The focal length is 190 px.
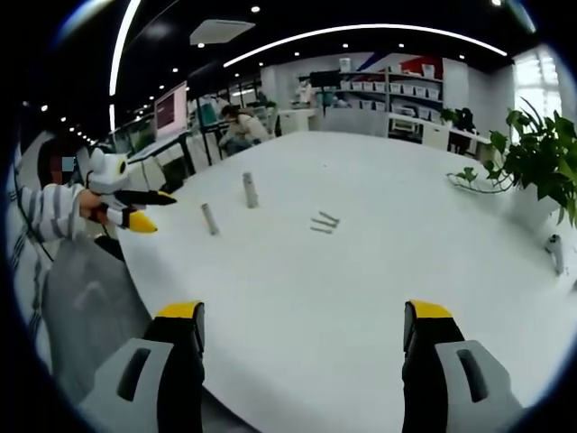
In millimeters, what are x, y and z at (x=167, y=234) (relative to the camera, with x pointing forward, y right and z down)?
(364, -301, 32)

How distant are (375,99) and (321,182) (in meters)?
5.024

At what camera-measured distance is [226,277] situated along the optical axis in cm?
26.0

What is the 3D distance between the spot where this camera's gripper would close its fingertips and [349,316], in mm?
103

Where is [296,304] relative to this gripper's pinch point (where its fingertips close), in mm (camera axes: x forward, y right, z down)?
(93, -7, 41)

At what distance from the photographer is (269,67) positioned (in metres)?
4.449

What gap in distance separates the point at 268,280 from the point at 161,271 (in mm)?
205

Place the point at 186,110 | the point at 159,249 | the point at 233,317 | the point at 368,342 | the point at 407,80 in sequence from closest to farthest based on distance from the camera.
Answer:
the point at 368,342
the point at 233,317
the point at 159,249
the point at 186,110
the point at 407,80

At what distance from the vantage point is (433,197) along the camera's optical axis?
1.271ft

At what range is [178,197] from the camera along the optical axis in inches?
20.77

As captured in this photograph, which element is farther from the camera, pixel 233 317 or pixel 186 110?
pixel 186 110

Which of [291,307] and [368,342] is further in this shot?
[291,307]

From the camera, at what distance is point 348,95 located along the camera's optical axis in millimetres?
4313

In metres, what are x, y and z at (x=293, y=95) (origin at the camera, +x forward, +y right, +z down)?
(4.753, -0.144, -3.667)

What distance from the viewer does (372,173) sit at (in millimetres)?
514

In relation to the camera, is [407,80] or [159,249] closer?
[159,249]

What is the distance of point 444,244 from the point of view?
0.262 m

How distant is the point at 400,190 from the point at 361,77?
5234 mm

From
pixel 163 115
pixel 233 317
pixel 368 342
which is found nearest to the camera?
pixel 368 342

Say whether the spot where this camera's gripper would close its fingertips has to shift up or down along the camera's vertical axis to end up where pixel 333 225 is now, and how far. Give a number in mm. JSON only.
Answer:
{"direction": "up", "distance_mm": 53}

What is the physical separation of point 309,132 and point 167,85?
17.647 ft

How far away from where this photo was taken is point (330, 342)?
17.3 cm

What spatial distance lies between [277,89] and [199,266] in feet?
20.292

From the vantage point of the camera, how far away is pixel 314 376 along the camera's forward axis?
143mm

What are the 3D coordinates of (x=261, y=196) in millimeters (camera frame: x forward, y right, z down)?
(458, -91, -59)

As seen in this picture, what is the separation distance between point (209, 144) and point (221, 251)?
2191 mm

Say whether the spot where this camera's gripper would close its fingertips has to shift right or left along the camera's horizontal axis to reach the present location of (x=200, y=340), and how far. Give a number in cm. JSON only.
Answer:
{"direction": "left", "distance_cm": 5.6}
